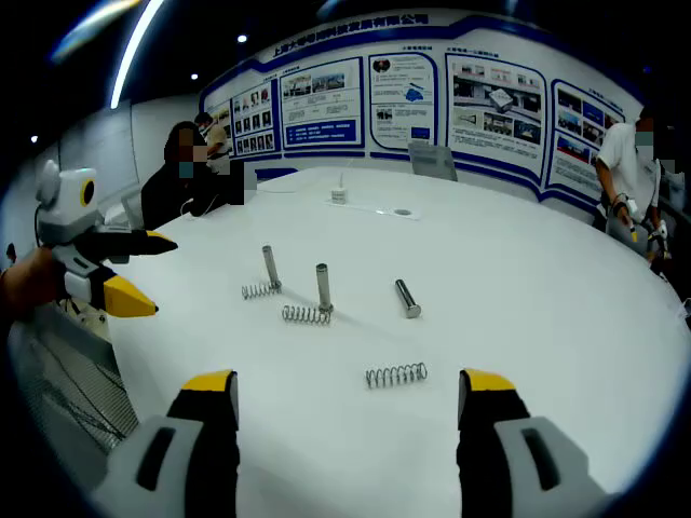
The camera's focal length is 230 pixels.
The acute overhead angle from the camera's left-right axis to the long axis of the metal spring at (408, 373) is 0°.
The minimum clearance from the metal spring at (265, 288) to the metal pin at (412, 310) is 0.147 metres.
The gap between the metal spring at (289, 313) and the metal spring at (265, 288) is 0.043 metres.
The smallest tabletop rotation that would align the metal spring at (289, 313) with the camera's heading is 88°.
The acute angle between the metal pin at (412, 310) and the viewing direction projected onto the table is 11°.
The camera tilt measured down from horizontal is 31°.
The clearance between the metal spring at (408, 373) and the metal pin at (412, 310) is 0.062 metres.
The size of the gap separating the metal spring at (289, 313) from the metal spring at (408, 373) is 0.073 metres.
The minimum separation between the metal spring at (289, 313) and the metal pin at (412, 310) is 0.081 metres.
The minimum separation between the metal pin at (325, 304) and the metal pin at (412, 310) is 0.076 metres.
